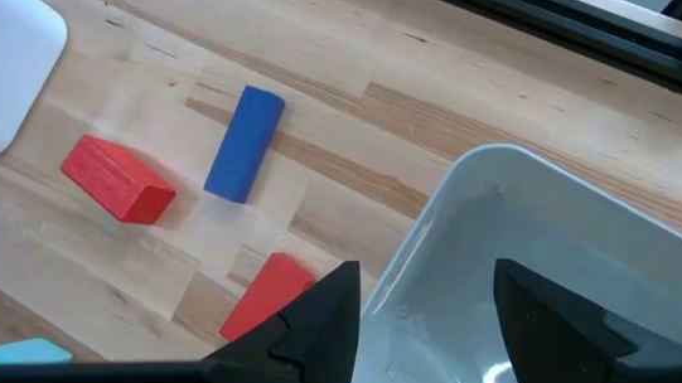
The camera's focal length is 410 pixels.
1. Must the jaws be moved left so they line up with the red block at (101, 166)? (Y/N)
Y.
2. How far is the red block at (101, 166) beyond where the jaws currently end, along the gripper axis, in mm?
157 mm.
